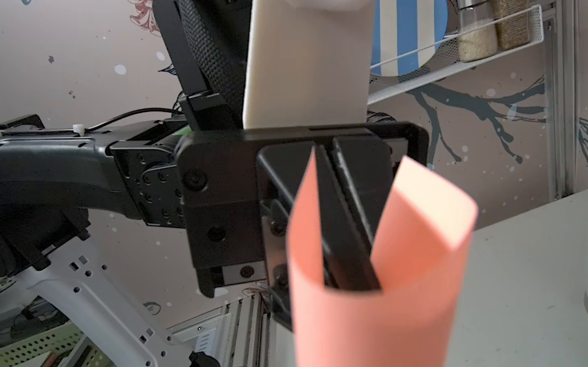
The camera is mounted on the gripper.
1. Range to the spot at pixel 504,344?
45.2 centimetres
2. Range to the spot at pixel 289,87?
13.6 centimetres
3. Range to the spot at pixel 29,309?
121.4 centimetres
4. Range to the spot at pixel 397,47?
59.6 centimetres
